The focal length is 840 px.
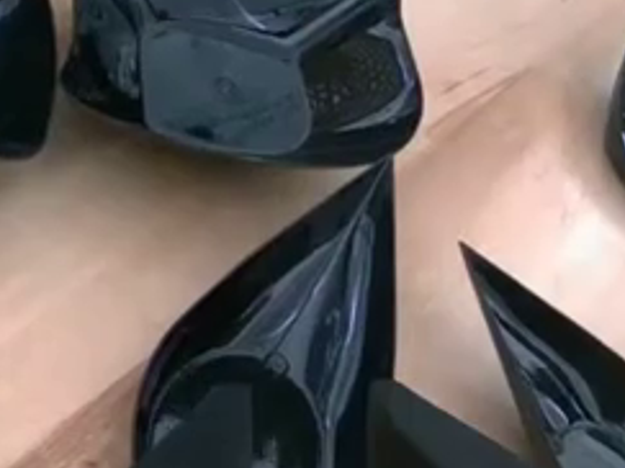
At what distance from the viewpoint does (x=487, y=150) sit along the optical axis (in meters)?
0.260

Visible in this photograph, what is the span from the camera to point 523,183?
0.258m

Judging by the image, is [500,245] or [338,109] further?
[500,245]

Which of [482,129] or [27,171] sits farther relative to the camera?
[482,129]

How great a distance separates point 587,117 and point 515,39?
3.7cm

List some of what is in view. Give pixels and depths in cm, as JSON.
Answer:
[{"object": "teardrop dish", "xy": [279, 358], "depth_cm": 16.8}]

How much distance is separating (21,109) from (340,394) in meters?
0.087

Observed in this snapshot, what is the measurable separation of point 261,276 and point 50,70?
0.201 ft

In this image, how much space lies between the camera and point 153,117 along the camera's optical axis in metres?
0.195

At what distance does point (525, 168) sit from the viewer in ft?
0.864

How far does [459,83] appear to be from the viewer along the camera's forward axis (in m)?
0.274

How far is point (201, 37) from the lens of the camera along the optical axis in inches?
8.39

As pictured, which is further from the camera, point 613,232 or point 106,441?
point 613,232

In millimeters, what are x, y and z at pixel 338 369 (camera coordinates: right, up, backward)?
(5, -28, -174)

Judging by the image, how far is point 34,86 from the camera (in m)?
0.167

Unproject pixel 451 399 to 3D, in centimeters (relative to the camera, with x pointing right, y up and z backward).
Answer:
(3.2, -3.9, -19.9)

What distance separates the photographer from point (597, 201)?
0.886ft
